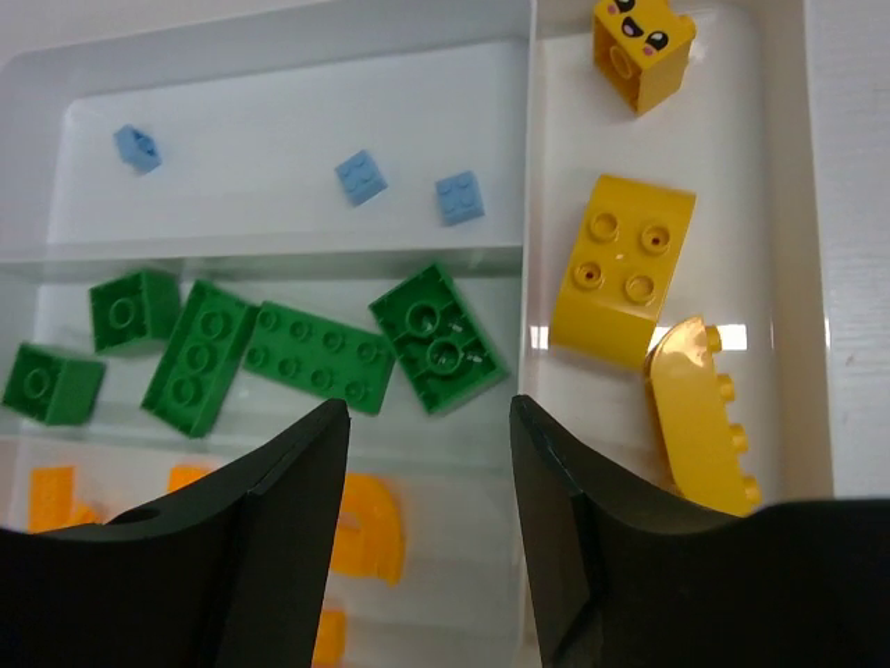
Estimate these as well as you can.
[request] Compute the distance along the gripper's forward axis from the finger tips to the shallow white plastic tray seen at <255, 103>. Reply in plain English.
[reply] 6.9 in ahead.
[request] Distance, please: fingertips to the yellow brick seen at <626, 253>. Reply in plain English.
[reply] Looks like 3.1 in.
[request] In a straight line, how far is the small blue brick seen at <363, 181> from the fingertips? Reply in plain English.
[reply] 4.8 in, roughly.
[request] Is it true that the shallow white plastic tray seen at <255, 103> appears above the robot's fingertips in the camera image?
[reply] Yes.
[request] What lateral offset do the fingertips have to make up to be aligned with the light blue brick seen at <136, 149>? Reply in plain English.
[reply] Probably 5.6 in to the left.
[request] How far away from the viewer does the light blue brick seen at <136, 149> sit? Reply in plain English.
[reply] 10.3 in from the camera.
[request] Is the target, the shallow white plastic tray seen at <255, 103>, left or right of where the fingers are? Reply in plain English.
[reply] Left for the shallow white plastic tray seen at <255, 103>.
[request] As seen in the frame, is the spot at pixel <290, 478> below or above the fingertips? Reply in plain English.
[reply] The spot at pixel <290, 478> appears below the fingertips in the frame.
